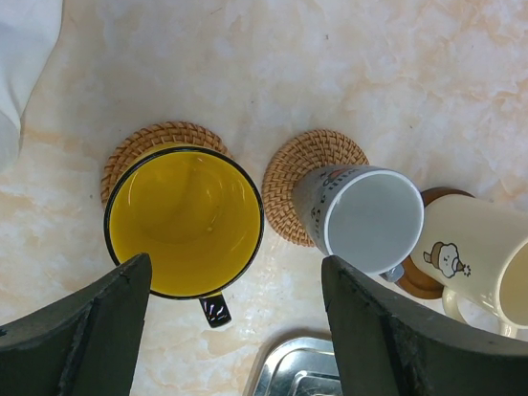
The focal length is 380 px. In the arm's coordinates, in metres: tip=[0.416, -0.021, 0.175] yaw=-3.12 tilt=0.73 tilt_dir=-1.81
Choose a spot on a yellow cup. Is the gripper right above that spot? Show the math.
Yellow cup: pixel (186, 207)
Where the gripper would land: (198, 211)
Gap right in the image: about -0.010 m
Gap up in the image: about 0.004 m
Image right, in the arm's axes = (cos(yaw), sin(yaw)) = (cos(-3.12), sin(-3.12)) = (-1.000, -0.022)
Image up, in the arm's axes = (-sin(yaw), cos(yaw)) = (0.022, -1.000)
Move = gap right * image right + gap up * image up = -0.010 * (-1.000, -0.022) + 0.004 * (0.022, -1.000) = (0.010, -0.004) m
Target = tip + move = (0.416, -0.021) + (0.010, -0.004) = (0.426, -0.025) m
Distance to move = sqrt(0.010^2 + (-0.004)^2) = 0.011 m
Lined up (within 0.02 m)? 0.011 < 0.02, so yes
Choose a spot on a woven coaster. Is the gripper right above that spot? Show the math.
Woven coaster: pixel (316, 149)
Where the gripper would land: (198, 211)
Gap right in the image: about 0.098 m
Gap up in the image: about 0.047 m
Image right, in the arm's axes = (cos(yaw), sin(yaw)) = (cos(-3.12), sin(-3.12)) = (-1.000, -0.022)
Image up, in the arm's axes = (-sin(yaw), cos(yaw)) = (0.022, -1.000)
Move = gap right * image right + gap up * image up = 0.098 * (-1.000, -0.022) + 0.047 * (0.022, -1.000) = (-0.097, -0.049) m
Target = tip + move = (0.416, -0.021) + (-0.097, -0.049) = (0.319, -0.070) m
Distance to move = sqrt((-0.097)^2 + (-0.049)^2) = 0.109 m
Lined up (within 0.02 m)? 0.109 >= 0.02, so no
